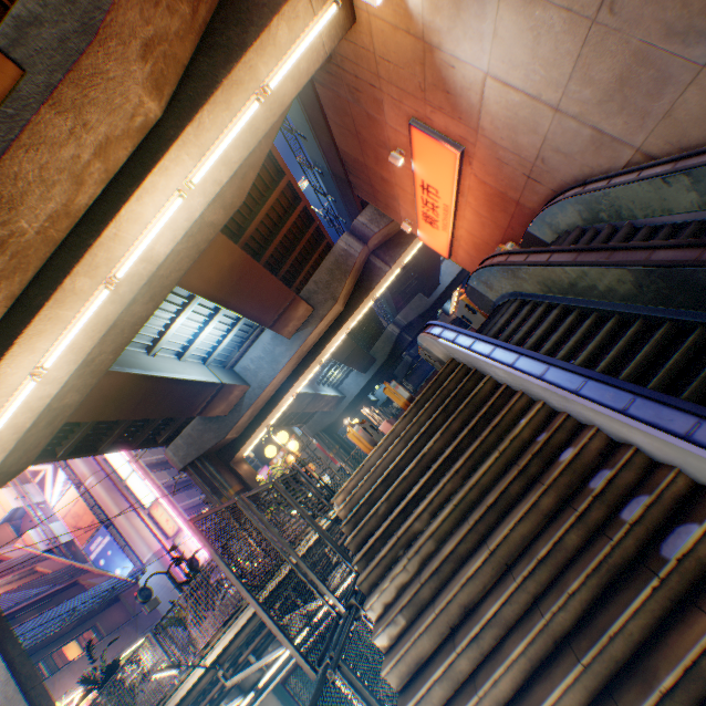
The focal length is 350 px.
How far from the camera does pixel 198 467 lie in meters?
19.7

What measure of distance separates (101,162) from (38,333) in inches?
138

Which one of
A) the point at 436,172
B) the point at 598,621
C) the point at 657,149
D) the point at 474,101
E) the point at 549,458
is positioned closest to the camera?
the point at 598,621

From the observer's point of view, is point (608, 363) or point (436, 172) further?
point (436, 172)

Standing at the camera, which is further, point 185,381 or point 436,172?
point 185,381

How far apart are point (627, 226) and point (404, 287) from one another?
2902 centimetres

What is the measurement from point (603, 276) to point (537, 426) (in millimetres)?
2371

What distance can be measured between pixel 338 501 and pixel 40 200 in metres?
7.84

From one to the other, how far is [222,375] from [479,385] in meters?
14.3

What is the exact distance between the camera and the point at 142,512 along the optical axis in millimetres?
30351

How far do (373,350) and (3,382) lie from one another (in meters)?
34.8

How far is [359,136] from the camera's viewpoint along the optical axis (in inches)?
477

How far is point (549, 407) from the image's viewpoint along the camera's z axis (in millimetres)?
5026

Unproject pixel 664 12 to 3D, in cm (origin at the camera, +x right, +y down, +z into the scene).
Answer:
(378, -413, 430)

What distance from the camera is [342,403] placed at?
4043cm

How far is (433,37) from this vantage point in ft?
22.4

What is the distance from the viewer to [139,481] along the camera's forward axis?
104 feet

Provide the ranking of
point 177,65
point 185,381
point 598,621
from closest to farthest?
point 598,621 < point 177,65 < point 185,381

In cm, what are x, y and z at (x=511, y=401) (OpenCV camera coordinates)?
(245, 75, 546)

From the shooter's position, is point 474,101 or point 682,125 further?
point 474,101

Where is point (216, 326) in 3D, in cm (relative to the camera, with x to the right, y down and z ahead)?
(-630, -118, 1633)

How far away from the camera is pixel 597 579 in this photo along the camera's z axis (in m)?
3.46

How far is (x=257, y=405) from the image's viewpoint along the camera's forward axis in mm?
19608
